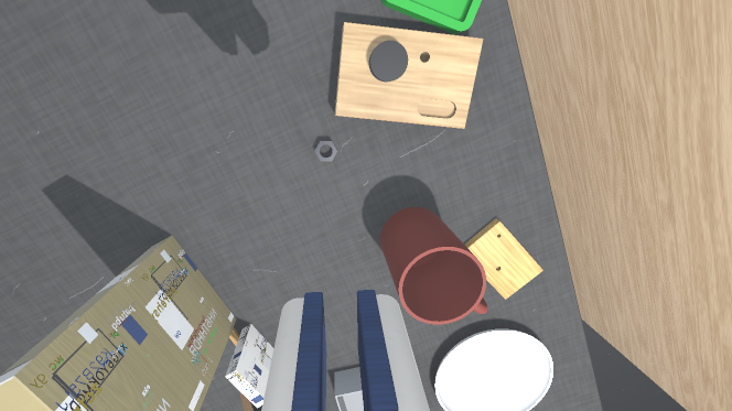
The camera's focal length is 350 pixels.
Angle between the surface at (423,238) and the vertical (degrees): 0
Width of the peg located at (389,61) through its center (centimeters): 3
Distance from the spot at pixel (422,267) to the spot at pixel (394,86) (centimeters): 19
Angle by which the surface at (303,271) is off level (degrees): 0
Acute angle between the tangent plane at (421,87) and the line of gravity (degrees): 90
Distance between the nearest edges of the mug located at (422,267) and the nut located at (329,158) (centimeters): 9
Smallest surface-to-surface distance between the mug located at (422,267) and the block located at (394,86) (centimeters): 8
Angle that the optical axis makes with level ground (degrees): 72
